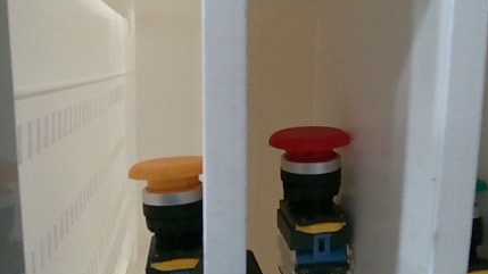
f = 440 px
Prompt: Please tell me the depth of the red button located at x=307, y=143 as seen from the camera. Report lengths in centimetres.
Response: Approx. 20.4 cm

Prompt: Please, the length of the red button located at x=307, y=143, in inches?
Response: Approx. 1.5 in

